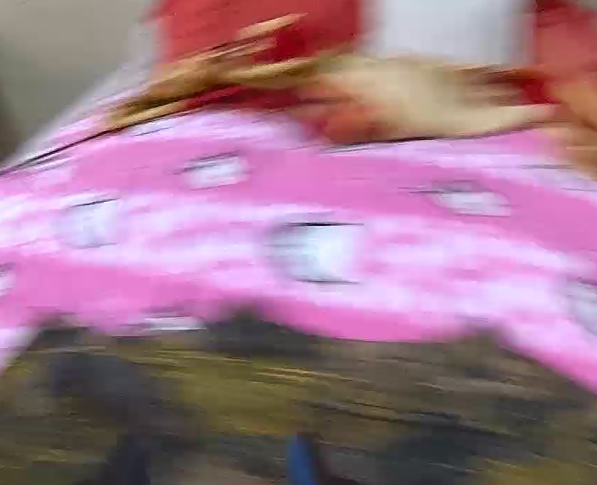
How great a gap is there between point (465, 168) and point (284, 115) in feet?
0.542

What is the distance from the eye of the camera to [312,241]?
278 mm

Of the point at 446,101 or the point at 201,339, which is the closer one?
the point at 201,339

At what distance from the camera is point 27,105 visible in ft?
4.687

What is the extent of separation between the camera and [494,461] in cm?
17.4

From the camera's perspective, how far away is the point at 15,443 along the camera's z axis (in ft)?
0.666

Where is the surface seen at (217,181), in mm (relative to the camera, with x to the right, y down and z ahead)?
(-60, -47, 326)

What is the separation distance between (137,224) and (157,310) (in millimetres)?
75

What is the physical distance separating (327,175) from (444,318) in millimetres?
135

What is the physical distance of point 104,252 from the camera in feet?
1.040

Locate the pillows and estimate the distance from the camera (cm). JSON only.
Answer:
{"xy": [442, 22], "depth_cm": 65.4}

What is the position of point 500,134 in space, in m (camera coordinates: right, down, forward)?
(0.191, -0.108, 0.369)

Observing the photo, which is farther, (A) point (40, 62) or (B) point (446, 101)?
(A) point (40, 62)

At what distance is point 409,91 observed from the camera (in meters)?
0.356

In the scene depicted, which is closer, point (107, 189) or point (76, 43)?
point (107, 189)

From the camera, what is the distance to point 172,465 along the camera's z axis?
196mm

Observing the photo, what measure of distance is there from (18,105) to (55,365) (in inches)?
65.48

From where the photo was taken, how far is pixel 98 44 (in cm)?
123.4
